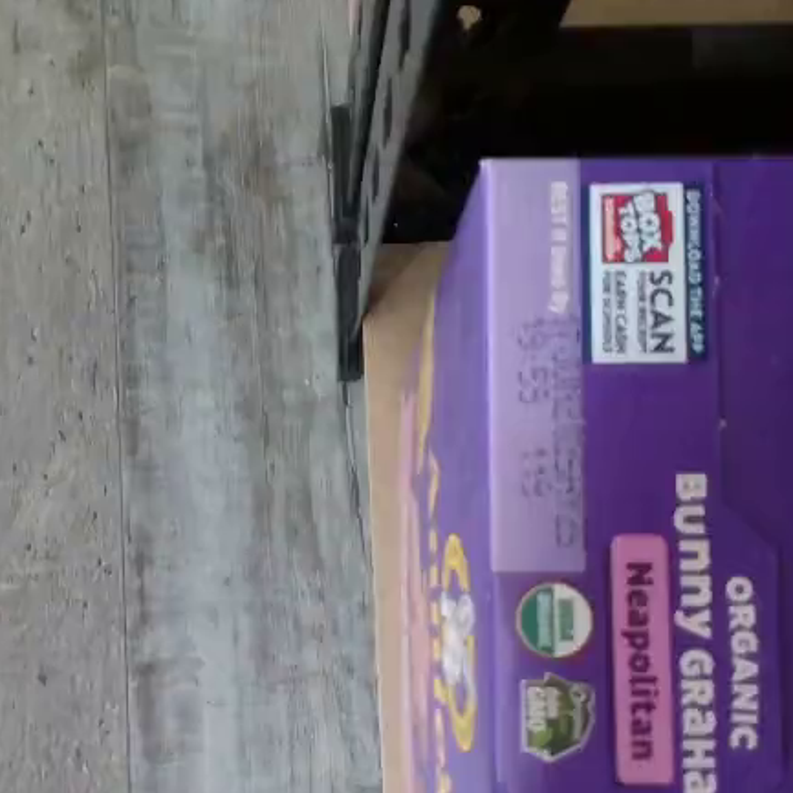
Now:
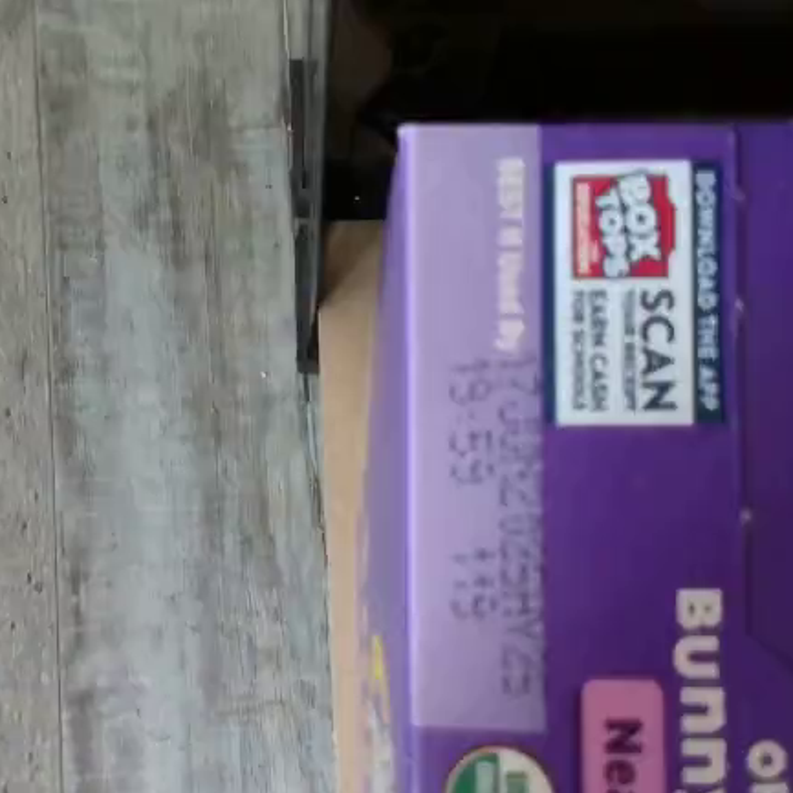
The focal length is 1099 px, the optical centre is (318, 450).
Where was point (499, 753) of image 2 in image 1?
[553, 587]
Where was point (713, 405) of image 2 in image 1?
[699, 349]
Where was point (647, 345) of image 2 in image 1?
[654, 308]
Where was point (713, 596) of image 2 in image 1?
[700, 477]
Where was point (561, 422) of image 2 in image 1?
[595, 361]
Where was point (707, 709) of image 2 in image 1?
[697, 554]
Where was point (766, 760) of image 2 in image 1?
[739, 590]
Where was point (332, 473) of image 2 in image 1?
[375, 462]
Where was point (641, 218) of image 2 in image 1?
[649, 222]
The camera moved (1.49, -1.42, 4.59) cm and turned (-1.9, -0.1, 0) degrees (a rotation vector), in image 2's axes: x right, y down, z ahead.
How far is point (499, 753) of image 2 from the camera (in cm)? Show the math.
Match in image 1: (553, 587)
Lens distortion: small
Without the rotation = (553, 587) rotated by (1.9, 0.1, 0) degrees = (554, 550)
Parallax in y = 550 - 753 = -203 px
Pixels from centre = 550 - 450 = 100 px
Depth = (focal length * move down - pixels from centre * move ahead) / parallax = (1099 * (-1.42) - 100 * 4.59) / (-203) = (-1560.58 - 459) / (-203) = -2019.58 / (-203) = 9.9 cm
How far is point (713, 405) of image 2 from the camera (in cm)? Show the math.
Match in image 1: (699, 349)
Lens distortion: small
Without the rotation = (699, 349) rotated by (1.9, 0.1, 0) degrees = (703, 312)
Parallax in y = 312 - 405 = -93 px
Pixels from centre = 312 - 450 = -138 px
Depth = (focal length * move down - pixels from centre * move ahead) / parallax = (1099 * (-1.42) - (-138) * 4.59) / (-93) = (-1560.58 - (-633.42)) / (-93) = -927.16 / (-93) = 10.0 cm
